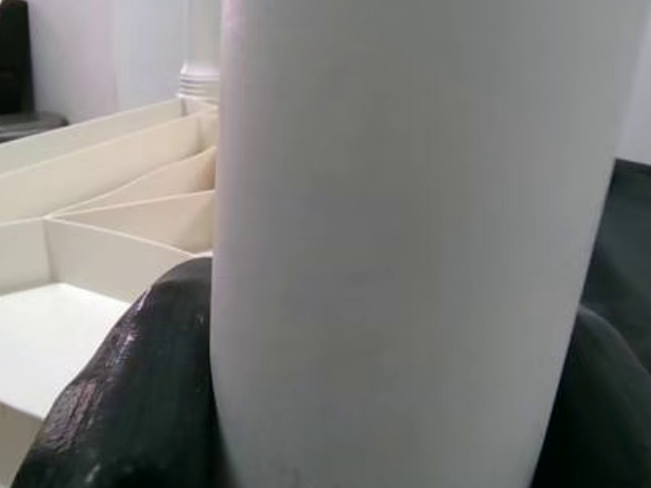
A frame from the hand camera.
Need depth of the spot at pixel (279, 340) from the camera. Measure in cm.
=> 5.7
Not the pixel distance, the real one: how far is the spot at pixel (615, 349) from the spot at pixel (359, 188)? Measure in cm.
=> 3.4
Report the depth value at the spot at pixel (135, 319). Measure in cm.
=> 6.8
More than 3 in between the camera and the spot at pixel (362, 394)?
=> no
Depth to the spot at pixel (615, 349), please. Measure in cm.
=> 6.8
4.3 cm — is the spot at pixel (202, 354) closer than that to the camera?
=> no
